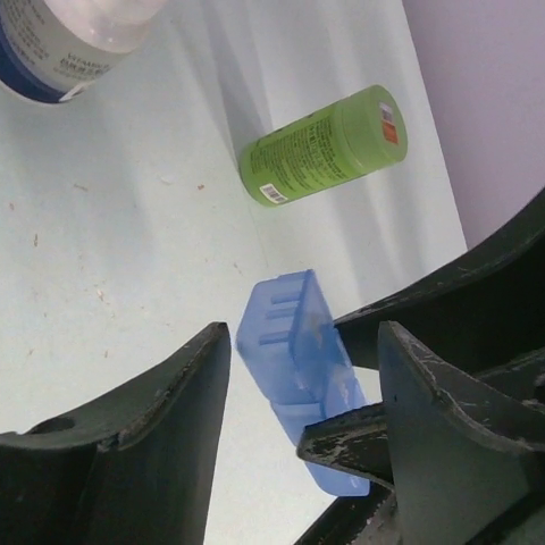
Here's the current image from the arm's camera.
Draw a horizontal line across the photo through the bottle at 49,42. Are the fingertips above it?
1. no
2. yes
1
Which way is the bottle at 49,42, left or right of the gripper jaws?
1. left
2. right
1
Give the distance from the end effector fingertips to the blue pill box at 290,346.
0.8 centimetres
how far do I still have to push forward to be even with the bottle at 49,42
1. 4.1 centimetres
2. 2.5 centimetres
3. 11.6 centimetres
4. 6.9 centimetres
3
